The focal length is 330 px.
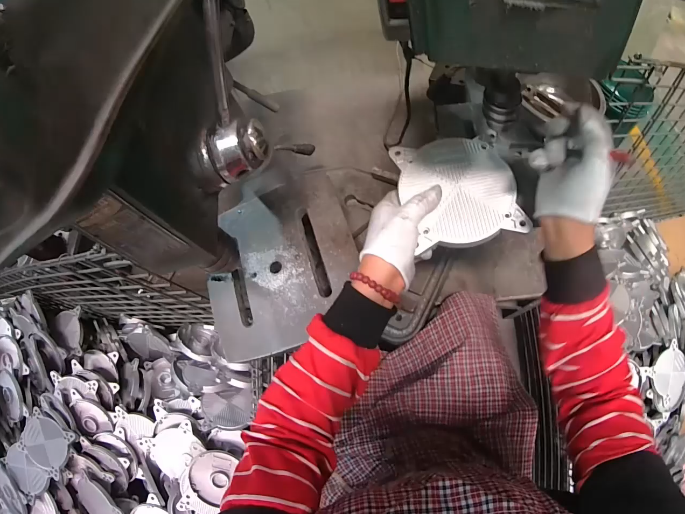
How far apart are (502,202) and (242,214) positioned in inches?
16.15

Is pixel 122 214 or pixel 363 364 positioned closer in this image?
pixel 122 214

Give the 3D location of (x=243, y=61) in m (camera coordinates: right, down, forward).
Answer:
(-0.434, -0.788, 1.152)

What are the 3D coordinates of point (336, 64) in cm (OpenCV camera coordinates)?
(-4.1, -75.3, 115.1)

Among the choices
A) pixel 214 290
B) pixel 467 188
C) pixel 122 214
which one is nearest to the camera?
pixel 122 214

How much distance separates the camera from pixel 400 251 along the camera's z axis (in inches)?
12.94

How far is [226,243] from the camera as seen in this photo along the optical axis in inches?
15.51

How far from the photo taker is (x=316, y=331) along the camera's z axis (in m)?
0.34

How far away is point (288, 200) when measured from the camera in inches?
20.90

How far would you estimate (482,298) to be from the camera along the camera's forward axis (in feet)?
2.04

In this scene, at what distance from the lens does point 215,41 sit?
0.21 m

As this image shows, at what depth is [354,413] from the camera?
536 mm

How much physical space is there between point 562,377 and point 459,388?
230 millimetres

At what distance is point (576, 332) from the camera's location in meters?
0.27

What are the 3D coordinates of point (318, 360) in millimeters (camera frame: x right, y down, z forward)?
(-26, 107, 329)

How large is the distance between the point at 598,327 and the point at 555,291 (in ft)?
0.21

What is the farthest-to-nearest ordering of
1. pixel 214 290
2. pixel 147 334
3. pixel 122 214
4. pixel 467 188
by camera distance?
pixel 147 334, pixel 214 290, pixel 467 188, pixel 122 214

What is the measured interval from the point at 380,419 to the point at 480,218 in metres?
0.38

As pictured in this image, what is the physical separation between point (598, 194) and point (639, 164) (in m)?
0.64

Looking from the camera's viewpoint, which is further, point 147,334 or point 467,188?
point 147,334

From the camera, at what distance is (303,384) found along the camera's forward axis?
12.88 inches

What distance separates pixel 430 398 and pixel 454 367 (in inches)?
2.71

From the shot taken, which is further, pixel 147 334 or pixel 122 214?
pixel 147 334
